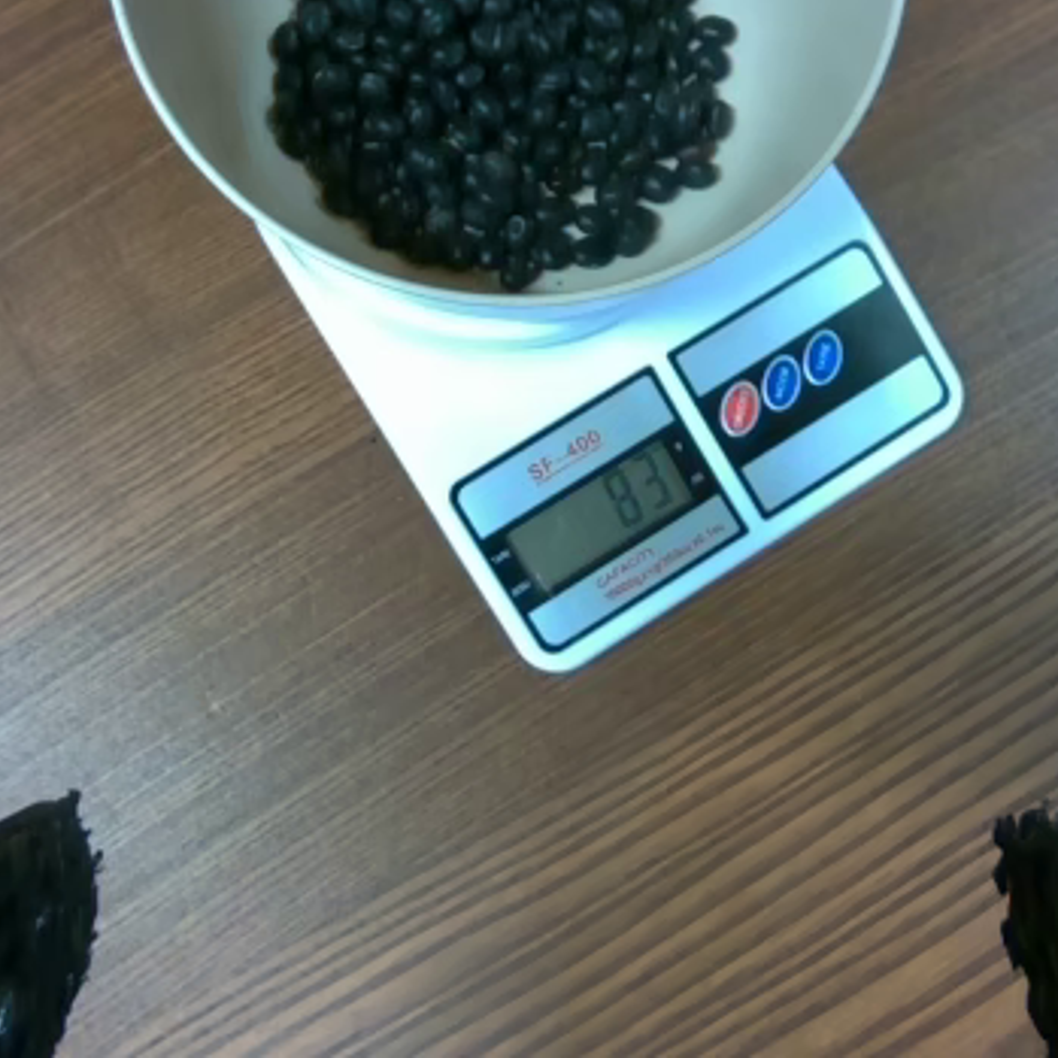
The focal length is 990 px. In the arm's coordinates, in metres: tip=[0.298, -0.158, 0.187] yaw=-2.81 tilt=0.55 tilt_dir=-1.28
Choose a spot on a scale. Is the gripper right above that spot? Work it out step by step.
Scale: pixel (619, 453)
Where the gripper would land: (549, 692)
Offset right in the picture ≈ 0.019 m
Offset up in the picture ≈ 0.068 m
Picture right, in the arm's axes = (cos(yaw), sin(yaw)) = (cos(-2.81), sin(-2.81)) = (-0.946, -0.326)
Picture up, in the arm's axes = (-sin(yaw), cos(yaw)) = (0.326, -0.946)
Move = offset right × picture right + offset up × picture up = 0.019 × (-0.946, -0.326) + 0.068 × (0.326, -0.946) = (0.004, -0.071) m
Goal = tip + move = (0.298, -0.158) + (0.004, -0.071) = (0.302, -0.229) m
Length of the move = √(0.004² + (-0.071)²) = 0.071 m
Lined up (within 0.02 m)? 0.071 ≥ 0.02, so no
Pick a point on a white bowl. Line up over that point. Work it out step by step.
White bowl: pixel (816, 13)
Where the gripper would land: (549, 692)
Offset right in the picture ≈ 0.063 m
Offset up in the picture ≈ 0.170 m
Picture right, in the arm's axes = (cos(yaw), sin(yaw)) = (cos(-2.81), sin(-2.81)) = (-0.946, -0.326)
Picture up, in the arm's axes = (-sin(yaw), cos(yaw)) = (0.326, -0.946)
Move = offset right × picture right + offset up × picture up = 0.063 × (-0.946, -0.326) + 0.170 × (0.326, -0.946) = (-0.004, -0.181) m
Goal = tip + move = (0.298, -0.158) + (-0.004, -0.181) = (0.294, -0.339) m
Length of the move = √((-0.004)² + (-0.181)²) = 0.181 m
Already lined up (within 0.02 m)? 0.181 ≥ 0.02, so no
